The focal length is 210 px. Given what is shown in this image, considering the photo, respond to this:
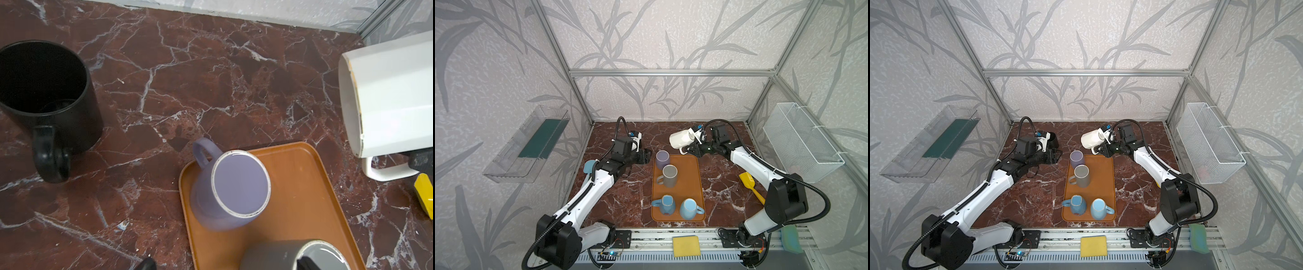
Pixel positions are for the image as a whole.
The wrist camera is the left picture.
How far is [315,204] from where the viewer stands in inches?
14.13

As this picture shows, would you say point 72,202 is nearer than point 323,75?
Yes

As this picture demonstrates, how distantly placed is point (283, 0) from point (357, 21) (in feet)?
1.067

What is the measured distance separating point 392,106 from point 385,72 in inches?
0.87

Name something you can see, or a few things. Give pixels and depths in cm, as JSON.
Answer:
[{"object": "black mug", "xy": [42, 96], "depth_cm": 27.6}, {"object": "tray", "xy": [303, 189], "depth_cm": 36.4}]

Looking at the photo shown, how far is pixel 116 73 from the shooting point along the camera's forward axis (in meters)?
0.350

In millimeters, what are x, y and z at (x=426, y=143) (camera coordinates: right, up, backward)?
(155, -6, -148)

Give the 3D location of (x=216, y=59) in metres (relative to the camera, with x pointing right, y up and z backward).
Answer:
(0.002, 0.138, -0.432)

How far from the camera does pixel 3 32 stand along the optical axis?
32.2cm

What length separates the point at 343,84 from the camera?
185mm

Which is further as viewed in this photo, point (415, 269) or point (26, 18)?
point (415, 269)

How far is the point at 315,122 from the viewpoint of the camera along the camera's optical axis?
44.9 cm

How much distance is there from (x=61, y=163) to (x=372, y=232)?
50.5cm

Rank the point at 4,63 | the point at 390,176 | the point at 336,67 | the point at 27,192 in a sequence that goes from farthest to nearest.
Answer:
the point at 336,67
the point at 27,192
the point at 4,63
the point at 390,176

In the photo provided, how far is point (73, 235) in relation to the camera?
24.6 cm

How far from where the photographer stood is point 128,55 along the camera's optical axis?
371 millimetres

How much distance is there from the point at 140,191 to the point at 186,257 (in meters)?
0.101

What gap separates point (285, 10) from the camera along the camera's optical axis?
1.902 feet
